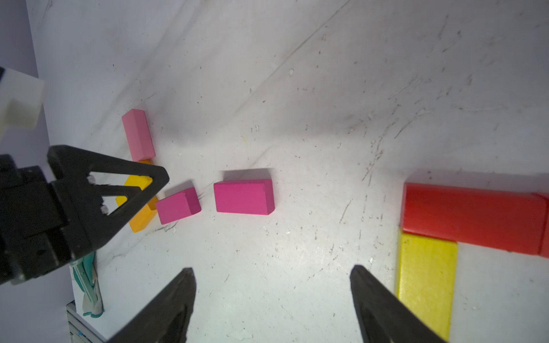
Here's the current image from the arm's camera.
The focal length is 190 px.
Along the gripper's pointing direction, would the red block near (496,219) lie beyond a 10 mm advance? (yes/no) yes
In order to align with the yellow block near (426,274), should the arm translate left or right? Use a full sentence. In the photo, the yellow block near (426,274) is found to the right of the gripper.
Is the closest approach of the TCP's axis to the magenta block near (246,197) within 13 mm? (yes/no) no
Would the gripper still be short of the yellow block near (426,274) after advancing 50 mm in the direction it points? (yes/no) no
Would you say the purple block near (178,206) is less than 300 mm from the gripper's fingertips? (yes/no) yes
Could you tell me how far to the left or right the red block near (496,219) is from the fingers? Use a full sentence. Measured sideways from the fingers, the position of the red block near (496,219) is 125 mm right.
Would the jaws have to travel up or down in the wrist-cam image to be aimed directly at the red block near (496,219)? Use a full sentence. To line up on the red block near (496,219), the camera view shows the gripper should go up.
Depth of the magenta block near (246,197) from the viewer? Use a full sentence. Seen from the camera, the magenta block near (246,197) lies at a depth of 181 mm.
